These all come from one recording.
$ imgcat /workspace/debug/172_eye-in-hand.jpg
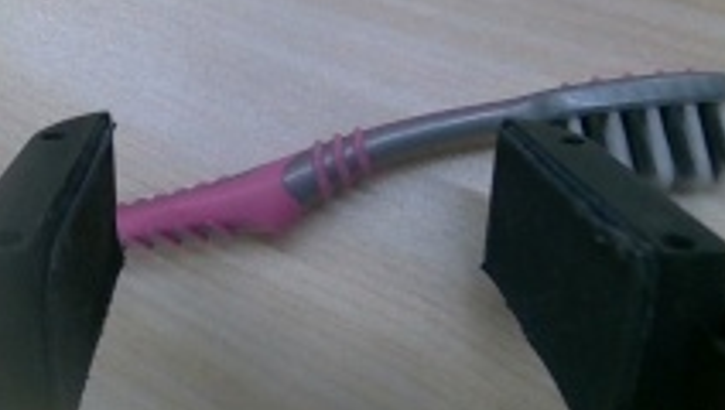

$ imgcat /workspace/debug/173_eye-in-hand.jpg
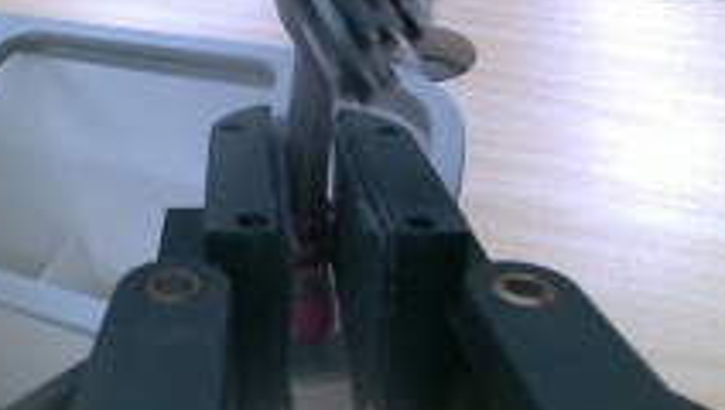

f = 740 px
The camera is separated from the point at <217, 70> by 166 mm.
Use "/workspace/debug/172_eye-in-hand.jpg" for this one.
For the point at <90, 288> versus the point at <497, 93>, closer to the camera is the point at <90, 288>.
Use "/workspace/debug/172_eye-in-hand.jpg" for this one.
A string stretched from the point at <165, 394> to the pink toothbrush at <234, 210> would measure 34 mm.
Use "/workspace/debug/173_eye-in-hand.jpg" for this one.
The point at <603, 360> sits 66 mm from the camera.
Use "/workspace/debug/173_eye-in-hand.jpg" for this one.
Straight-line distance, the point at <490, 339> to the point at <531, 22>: 342 mm.
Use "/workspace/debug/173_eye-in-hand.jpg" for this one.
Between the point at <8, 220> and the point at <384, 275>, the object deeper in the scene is the point at <8, 220>.
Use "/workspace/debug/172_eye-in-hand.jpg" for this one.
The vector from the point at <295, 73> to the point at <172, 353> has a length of 54 mm.
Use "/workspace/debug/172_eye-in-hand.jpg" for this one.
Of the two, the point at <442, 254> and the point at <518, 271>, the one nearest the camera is the point at <518, 271>.
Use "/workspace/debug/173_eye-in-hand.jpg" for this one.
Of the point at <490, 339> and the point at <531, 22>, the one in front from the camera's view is the point at <490, 339>.
